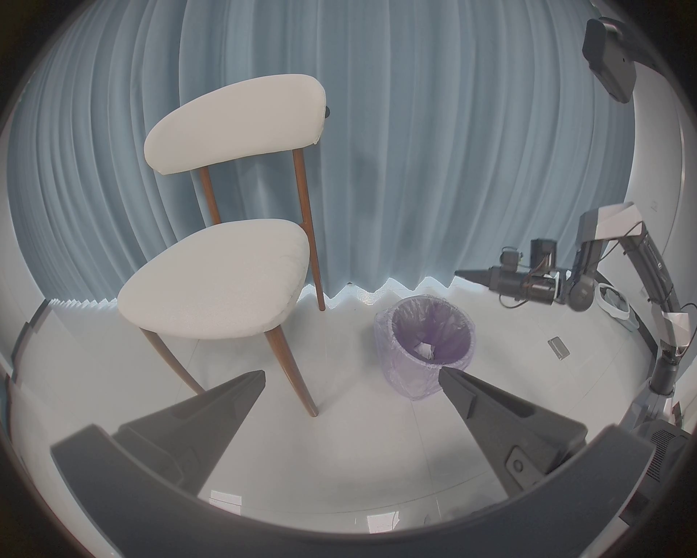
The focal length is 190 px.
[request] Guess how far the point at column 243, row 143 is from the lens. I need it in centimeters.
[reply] It's roughly 36.5 cm from the lens.
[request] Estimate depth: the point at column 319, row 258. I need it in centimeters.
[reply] Depth: 72.9 cm.
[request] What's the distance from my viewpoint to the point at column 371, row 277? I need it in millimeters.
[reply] 800 mm from the camera.
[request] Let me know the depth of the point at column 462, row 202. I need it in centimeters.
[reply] About 66.4 cm from the camera.
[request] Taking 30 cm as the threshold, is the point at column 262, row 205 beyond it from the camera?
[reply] Yes
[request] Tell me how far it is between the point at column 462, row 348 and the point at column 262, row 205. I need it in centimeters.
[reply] It comes to 73.7 cm.
